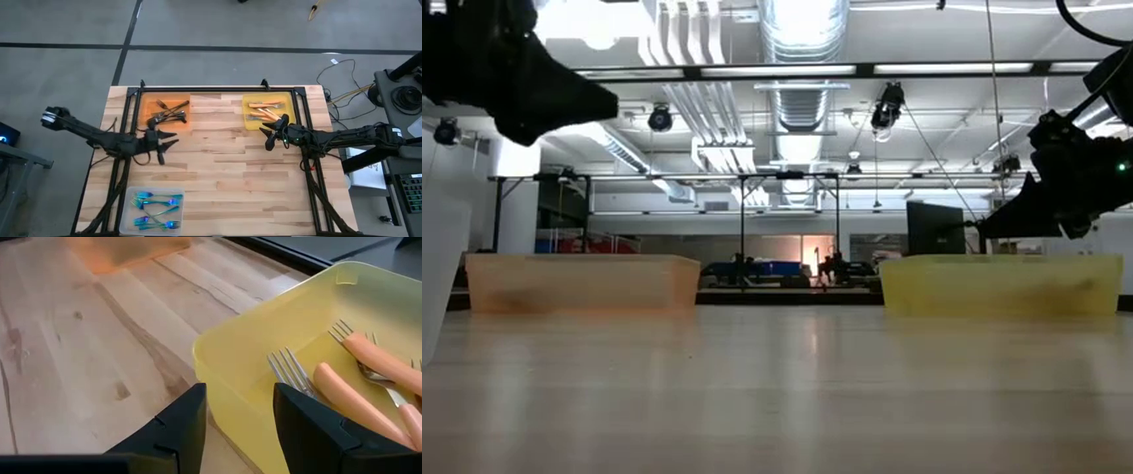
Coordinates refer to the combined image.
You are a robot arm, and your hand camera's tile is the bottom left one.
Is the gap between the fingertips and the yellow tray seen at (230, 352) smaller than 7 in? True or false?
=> true
